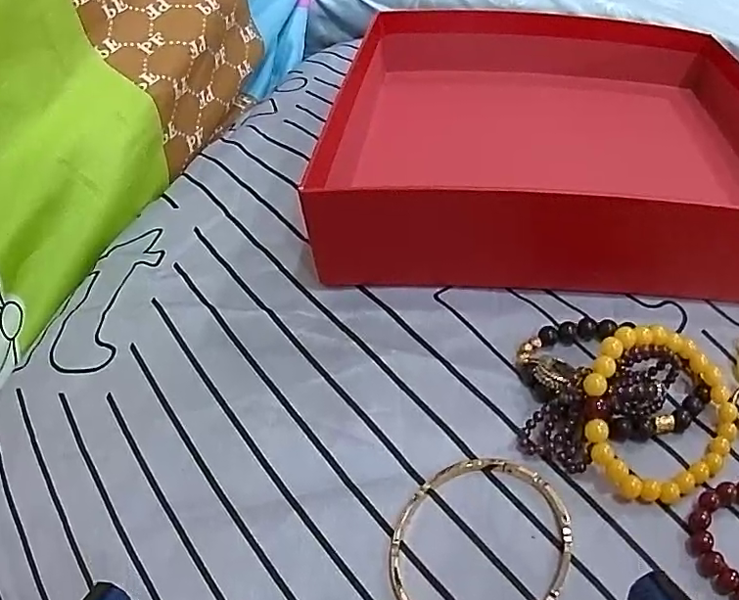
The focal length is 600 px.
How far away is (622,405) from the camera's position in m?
0.190

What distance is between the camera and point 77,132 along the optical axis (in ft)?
0.977

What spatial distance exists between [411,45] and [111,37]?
0.205m

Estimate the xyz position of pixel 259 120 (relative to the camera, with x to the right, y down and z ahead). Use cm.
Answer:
(-7.2, -12.2, 38.8)

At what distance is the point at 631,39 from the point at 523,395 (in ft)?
1.026

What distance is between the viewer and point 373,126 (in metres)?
0.360

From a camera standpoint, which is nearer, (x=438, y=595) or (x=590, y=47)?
(x=438, y=595)

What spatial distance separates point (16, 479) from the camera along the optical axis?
20.2 cm

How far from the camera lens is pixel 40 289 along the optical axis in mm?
277

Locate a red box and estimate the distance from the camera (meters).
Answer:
(571, 250), 0.230 meters

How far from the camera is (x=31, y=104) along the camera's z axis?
28.4 cm

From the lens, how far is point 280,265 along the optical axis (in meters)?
0.274

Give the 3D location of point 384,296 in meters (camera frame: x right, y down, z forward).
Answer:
(0.006, -0.002, 0.251)

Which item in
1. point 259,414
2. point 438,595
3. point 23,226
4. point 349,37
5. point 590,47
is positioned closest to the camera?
point 438,595

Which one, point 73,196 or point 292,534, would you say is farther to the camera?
point 73,196

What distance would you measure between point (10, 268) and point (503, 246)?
0.771 feet

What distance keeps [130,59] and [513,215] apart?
253 mm

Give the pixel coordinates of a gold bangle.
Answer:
(481, 549)

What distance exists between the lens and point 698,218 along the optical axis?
208 mm
